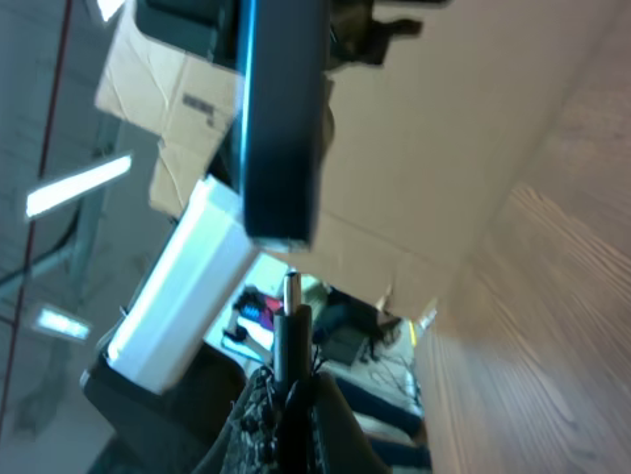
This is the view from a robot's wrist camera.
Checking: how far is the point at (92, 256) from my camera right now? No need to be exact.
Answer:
417 cm.
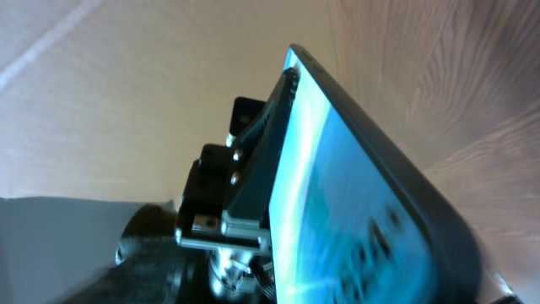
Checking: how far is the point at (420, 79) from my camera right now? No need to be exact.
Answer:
43 cm.
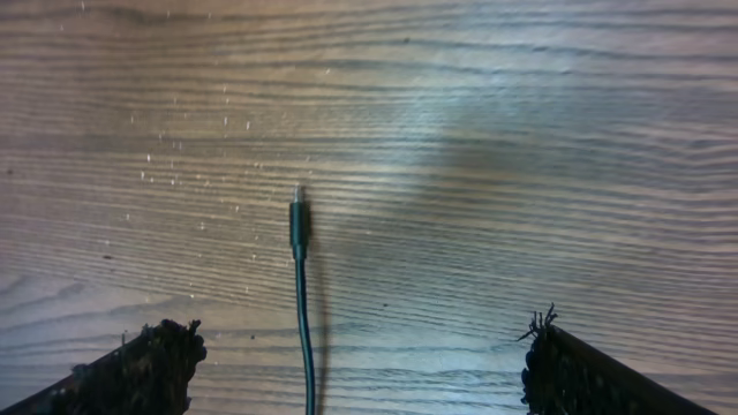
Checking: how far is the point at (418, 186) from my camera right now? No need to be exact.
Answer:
17 cm.
